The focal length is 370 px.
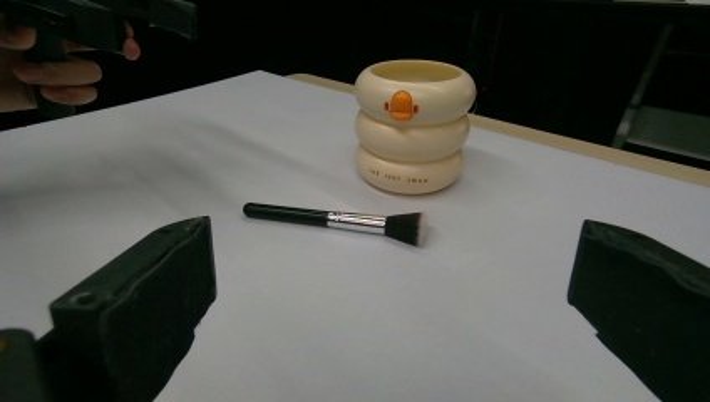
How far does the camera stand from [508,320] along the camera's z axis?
0.214 metres

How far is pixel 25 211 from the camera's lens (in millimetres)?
318

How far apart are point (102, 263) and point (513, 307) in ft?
0.925

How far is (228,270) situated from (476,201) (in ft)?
0.691

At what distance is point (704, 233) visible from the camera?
0.276m

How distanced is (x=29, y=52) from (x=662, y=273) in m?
0.381

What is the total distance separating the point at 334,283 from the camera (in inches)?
9.48

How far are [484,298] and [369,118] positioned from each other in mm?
169

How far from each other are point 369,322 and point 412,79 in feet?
0.778

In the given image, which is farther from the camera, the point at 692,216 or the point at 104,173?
the point at 104,173

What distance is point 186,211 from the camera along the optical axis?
0.314 metres

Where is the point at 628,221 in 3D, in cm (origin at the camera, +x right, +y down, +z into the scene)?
(22.2, 1.7, 29.2)

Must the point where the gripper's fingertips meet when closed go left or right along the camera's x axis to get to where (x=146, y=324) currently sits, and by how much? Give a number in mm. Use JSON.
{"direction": "left", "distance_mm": 43}

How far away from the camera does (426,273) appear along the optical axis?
247 millimetres

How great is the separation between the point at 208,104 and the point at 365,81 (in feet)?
1.106

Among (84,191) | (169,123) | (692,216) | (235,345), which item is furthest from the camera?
(169,123)

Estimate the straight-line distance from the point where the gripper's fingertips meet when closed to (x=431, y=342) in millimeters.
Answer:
121

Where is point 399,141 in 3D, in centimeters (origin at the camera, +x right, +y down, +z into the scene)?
(3.6, -4.8, 29.4)

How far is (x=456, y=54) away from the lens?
155.1cm

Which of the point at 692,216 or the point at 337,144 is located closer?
the point at 692,216

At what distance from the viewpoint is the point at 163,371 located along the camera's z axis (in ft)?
0.212

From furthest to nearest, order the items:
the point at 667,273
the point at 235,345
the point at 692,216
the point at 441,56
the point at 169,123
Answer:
the point at 441,56 > the point at 169,123 > the point at 692,216 > the point at 235,345 > the point at 667,273

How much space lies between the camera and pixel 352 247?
271 mm

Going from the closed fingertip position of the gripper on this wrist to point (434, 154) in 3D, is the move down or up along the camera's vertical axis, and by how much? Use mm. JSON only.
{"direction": "up", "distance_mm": 44}

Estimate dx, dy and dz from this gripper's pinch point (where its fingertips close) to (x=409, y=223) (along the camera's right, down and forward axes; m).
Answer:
(0.031, 0.010, 0.155)

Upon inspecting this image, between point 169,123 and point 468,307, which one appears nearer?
point 468,307

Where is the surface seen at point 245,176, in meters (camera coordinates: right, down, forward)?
(-0.108, -0.024, 0.361)
